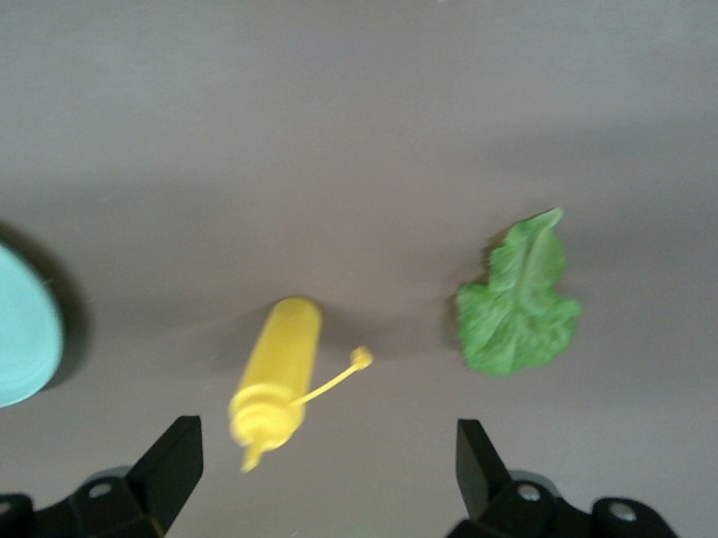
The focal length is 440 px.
Does the mint green plate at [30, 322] lie left or right of the jaws? Reply in plain English.
Left, I think.
Robot, is the yellow squeeze bottle under 20cm from your finger tips? Yes or no?
Yes.
Left/right offset of the leaf with respect to the end effector (cm)? Reply in plain English.
Approximately 15.7cm right.
Would a 40cm advance of the TCP along its approach vector fall short of the leaf? Yes or no?
No.
If the hand keeps moving straight where it points, how far until the fingertips are level with the mint green plate (cm)? Reply in plain English.
Roughly 24.8cm.
